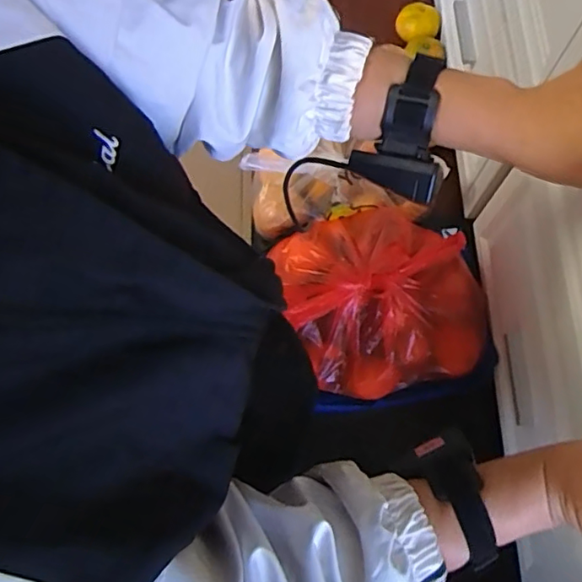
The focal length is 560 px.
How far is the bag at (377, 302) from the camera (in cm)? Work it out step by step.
Endpoints: (291, 324), (472, 274)
Real size ≈ 23.6 cm
Size in pixels = √((472 - 291)² + (324 - 274)²) = 188 px
Depth = focal length · real size / size in pixels = 560 · 23.6 / 188 = 70.3 cm
